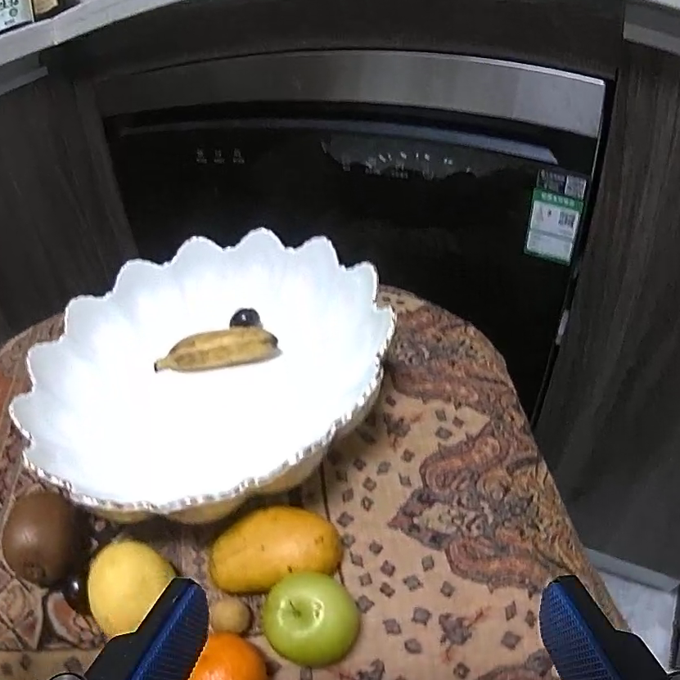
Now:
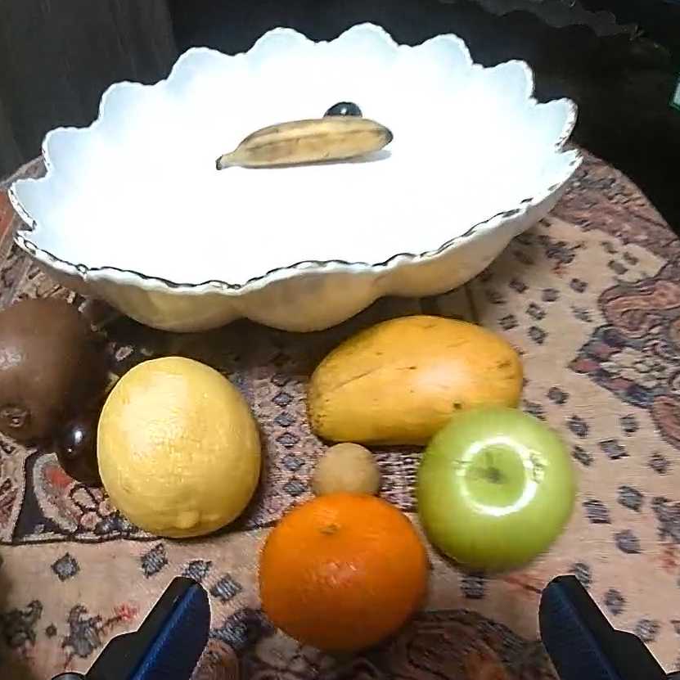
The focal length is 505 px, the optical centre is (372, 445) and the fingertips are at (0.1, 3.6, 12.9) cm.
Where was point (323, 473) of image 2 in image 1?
[215, 612]
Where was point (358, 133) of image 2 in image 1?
[251, 343]
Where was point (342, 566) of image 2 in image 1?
[212, 673]
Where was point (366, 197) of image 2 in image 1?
[256, 401]
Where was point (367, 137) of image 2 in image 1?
[257, 346]
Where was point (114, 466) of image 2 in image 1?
[99, 607]
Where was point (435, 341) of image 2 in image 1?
[277, 529]
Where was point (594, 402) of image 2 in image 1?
[403, 549]
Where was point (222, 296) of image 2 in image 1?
[150, 512]
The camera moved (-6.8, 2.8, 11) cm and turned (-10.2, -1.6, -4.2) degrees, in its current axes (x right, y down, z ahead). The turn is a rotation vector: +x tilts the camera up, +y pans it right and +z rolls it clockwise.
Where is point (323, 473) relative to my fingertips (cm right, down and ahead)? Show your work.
In image 1: (215, 612)
Lens distortion: too large to triangulate
Depth by eye ≈ 16.3 cm
Right of the camera = (x - centre x) * depth / focal length = (323 - 372) * 16.3 / 505 = -1.6 cm
Down from the camera = (y - centre y) * depth / focal length = (473 - 445) * 16.3 / 505 = 0.9 cm
Offset = (right, down, depth) - fingertips = (-1.6, 0.9, 16.3) - (0.1, 3.6, 12.9) = (-1.7, -2.7, 3.4) cm
Between the fingers? no
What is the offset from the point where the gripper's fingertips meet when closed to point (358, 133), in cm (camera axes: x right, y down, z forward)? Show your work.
In image 1: (251, 343)
Lens distortion: too large to triangulate
Depth by eye ≈ 25.1 cm
Right of the camera ≈ -0.8 cm
Down from the camera ≈ -17.9 cm
Offset = (right, down, depth) - fingertips = (-0.8, -17.9, 25.1) - (0.1, 3.6, 12.9) = (-0.9, -21.5, 12.2) cm
Between the fingers? no
